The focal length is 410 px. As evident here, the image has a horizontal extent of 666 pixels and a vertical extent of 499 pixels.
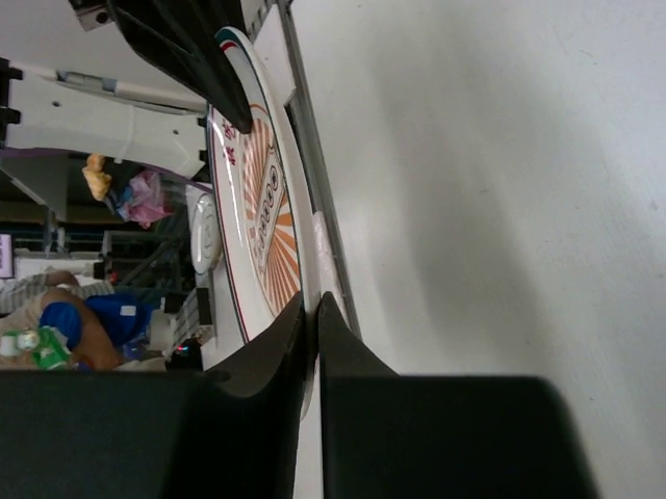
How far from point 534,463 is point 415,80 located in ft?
1.405

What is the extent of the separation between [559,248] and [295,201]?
0.223 metres

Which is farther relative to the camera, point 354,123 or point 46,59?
point 46,59

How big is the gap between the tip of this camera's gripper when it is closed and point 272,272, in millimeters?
63

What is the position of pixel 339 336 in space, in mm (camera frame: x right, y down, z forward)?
(2, 20, 101)

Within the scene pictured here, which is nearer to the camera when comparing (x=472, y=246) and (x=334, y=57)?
(x=472, y=246)

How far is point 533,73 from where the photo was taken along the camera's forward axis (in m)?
0.304

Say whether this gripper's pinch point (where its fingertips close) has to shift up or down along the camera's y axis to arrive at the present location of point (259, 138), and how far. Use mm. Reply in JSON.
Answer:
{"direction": "up", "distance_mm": 74}

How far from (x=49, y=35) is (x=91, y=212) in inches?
121.84

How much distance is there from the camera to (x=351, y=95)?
0.499 metres

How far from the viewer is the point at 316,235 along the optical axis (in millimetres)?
553

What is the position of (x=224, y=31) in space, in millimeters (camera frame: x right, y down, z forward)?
(-50, -103, 185)

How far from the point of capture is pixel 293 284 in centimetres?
18.1

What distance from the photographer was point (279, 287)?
200mm

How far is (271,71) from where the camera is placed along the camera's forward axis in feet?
2.232

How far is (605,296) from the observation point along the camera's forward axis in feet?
0.854

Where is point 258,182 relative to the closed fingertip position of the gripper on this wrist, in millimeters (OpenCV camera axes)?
(-32, -54, 59)

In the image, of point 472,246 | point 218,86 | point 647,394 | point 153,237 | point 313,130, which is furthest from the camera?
point 153,237

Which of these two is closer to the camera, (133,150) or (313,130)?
(133,150)

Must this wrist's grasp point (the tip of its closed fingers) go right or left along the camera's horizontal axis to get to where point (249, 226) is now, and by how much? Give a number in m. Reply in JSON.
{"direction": "left", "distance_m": 0.041}

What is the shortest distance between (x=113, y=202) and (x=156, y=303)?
57.26 inches

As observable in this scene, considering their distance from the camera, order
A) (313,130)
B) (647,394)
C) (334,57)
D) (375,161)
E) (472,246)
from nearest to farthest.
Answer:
(647,394) → (472,246) → (375,161) → (334,57) → (313,130)

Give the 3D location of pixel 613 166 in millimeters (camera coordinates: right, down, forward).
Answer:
(179, -57, 258)

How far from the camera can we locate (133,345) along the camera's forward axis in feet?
3.629

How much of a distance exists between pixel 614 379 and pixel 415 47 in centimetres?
33.9

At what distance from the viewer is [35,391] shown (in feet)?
0.107

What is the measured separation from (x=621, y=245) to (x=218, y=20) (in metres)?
0.265
